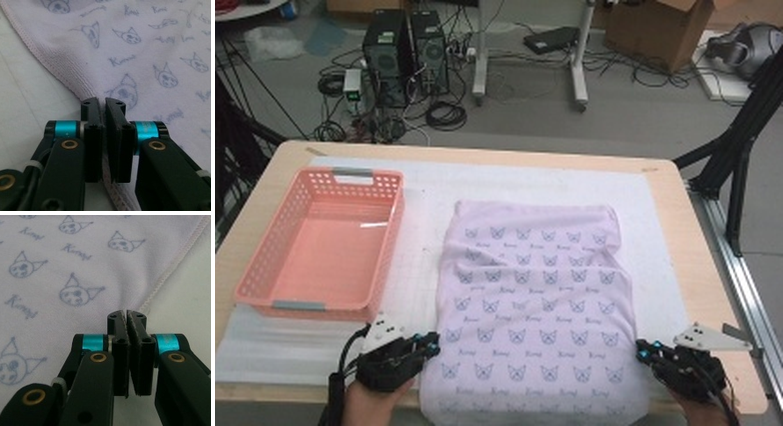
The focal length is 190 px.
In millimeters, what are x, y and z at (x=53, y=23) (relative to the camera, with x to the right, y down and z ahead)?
(-46, -73, 164)

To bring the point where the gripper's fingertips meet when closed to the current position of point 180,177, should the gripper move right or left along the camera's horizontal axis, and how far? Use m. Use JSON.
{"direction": "right", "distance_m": 0.026}

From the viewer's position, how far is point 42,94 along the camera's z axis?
11.5 cm

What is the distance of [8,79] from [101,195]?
86 millimetres

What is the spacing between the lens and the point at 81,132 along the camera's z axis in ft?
0.265

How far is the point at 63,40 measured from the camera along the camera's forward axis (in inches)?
5.85

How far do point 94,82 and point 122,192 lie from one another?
0.064 meters

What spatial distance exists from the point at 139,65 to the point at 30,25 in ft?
0.314

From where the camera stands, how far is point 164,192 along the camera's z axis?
56mm

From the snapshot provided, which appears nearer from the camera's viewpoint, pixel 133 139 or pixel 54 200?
pixel 54 200

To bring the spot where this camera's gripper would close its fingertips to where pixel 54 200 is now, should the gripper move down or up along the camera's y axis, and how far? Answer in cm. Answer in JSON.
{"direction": "down", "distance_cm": 1.6}

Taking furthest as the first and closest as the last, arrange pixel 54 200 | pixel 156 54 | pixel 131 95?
pixel 156 54, pixel 131 95, pixel 54 200

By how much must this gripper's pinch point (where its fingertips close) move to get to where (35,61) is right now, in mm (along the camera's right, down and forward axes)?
(-44, -38, 13)

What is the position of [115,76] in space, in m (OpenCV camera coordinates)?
(0.007, -0.021, 0.141)

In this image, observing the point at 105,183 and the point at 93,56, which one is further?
the point at 93,56

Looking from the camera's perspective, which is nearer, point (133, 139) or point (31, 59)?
point (133, 139)

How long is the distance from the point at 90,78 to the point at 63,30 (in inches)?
2.79

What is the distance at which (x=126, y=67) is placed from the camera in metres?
0.159

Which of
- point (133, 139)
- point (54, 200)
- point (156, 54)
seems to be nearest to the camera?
point (54, 200)

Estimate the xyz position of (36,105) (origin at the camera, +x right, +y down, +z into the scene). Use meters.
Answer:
(-0.041, 0.000, 0.109)

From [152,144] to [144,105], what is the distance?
6.2 cm

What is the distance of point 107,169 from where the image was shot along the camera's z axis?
0.287 feet

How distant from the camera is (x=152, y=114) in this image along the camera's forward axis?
131mm

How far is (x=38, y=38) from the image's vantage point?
13.6 centimetres

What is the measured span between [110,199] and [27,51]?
10.9 cm

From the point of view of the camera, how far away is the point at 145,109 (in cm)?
13.1

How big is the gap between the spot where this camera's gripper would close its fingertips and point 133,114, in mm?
22
